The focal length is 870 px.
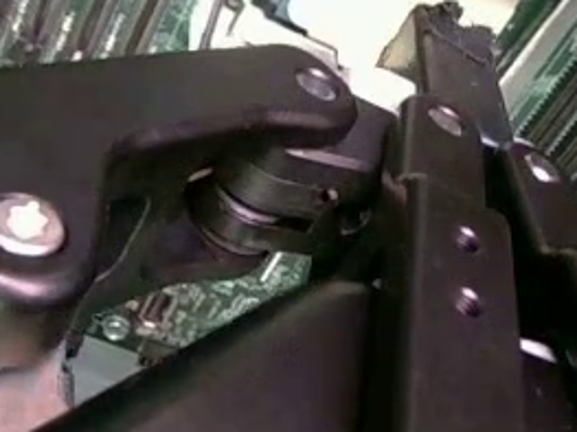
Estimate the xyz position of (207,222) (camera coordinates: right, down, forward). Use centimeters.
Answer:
(-1.0, 0.1, 11.1)

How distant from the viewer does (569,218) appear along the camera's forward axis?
0.113 metres

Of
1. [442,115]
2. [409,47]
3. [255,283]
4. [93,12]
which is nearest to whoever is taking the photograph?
[442,115]

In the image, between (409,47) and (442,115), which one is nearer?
(442,115)

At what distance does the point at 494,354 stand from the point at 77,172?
0.135 ft

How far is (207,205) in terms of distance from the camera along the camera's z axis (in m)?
0.111

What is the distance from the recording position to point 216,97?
0.332ft

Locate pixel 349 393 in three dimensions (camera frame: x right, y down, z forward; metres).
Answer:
(0.006, 0.015, 0.077)

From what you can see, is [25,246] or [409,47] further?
[409,47]

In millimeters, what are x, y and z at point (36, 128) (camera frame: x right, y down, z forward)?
(-24, -8, 84)

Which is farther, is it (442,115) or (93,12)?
(93,12)

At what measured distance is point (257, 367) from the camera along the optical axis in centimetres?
7.5

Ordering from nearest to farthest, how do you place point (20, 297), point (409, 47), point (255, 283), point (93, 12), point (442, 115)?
point (20, 297), point (442, 115), point (409, 47), point (93, 12), point (255, 283)

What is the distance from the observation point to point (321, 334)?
8.2cm

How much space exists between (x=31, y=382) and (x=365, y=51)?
0.417ft

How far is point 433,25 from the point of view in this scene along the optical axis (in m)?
0.149

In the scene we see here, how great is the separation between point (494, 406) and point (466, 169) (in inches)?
1.68

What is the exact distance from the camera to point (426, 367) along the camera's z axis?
7.3cm

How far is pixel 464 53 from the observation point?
0.145m

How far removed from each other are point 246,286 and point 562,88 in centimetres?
10.3

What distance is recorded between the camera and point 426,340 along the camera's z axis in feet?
0.250
